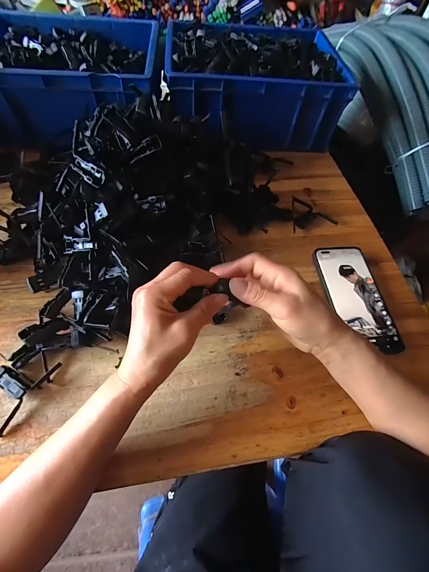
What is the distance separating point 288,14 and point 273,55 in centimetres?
126.4

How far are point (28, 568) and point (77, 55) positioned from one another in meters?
0.695

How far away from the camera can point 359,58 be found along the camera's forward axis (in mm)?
655

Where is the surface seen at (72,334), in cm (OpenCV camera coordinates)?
(-16.1, 5.4, 30.9)

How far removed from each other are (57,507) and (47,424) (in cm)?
9.2

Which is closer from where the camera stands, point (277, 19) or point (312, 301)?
point (312, 301)

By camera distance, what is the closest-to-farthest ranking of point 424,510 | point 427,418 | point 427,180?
point 424,510
point 427,418
point 427,180

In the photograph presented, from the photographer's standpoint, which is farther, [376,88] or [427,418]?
[376,88]

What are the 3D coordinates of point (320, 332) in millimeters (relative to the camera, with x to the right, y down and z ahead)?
(95, 41, 244)

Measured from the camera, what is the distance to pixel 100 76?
43.0cm

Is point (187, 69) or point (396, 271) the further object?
point (187, 69)

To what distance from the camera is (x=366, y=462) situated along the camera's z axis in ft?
0.726

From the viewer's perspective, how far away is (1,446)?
0.878 feet

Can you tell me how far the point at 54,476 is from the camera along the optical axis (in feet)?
0.685

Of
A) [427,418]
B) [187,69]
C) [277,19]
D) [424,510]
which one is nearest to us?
[424,510]

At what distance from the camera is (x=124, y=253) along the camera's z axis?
32.3 centimetres

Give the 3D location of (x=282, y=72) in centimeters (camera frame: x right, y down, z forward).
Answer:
(12.0, -37.8, 48.3)

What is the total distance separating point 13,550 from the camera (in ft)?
0.629

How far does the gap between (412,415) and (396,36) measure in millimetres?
811

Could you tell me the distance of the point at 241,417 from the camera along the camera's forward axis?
0.298m

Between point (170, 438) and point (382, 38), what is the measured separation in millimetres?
922

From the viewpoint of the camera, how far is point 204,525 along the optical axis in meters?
0.364

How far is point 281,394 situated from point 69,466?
217 millimetres
